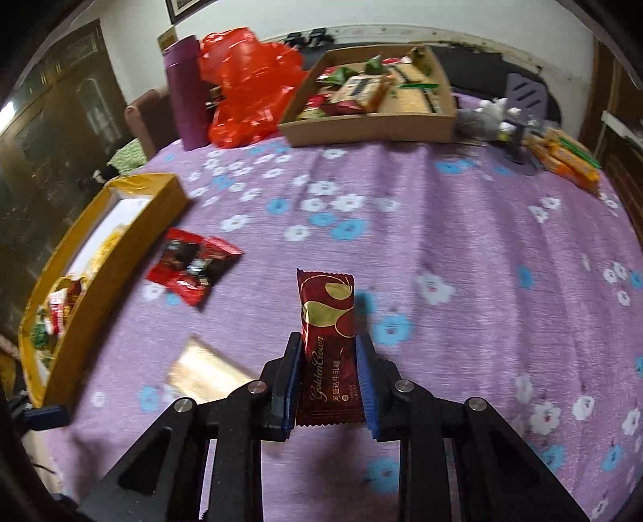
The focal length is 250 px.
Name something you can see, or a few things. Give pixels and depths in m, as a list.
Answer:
- cardboard tray [369, 129]: 0.233 m
- dark red nougat bar [327, 341]: 0.117 m

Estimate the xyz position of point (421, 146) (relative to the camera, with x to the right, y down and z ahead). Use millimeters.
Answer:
(104, -144, 232)

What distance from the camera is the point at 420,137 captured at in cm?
22.7

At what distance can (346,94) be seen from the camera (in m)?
0.27

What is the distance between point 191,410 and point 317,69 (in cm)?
48.8

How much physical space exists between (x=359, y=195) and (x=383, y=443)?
192mm

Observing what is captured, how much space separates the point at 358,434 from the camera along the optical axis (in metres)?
0.11

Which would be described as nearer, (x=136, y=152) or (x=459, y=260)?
(x=459, y=260)

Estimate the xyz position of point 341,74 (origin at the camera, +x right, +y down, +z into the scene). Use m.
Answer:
(0.023, -0.321, 0.297)

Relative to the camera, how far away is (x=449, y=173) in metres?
0.21

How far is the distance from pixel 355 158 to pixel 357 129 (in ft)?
0.12

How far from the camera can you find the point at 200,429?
0.06 meters

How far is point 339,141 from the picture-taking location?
25.9 centimetres

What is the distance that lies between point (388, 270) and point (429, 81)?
0.31m

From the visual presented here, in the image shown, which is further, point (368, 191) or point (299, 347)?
point (368, 191)

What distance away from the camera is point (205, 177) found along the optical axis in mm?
285

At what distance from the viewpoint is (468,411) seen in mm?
62

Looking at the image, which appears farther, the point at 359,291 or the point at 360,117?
the point at 360,117
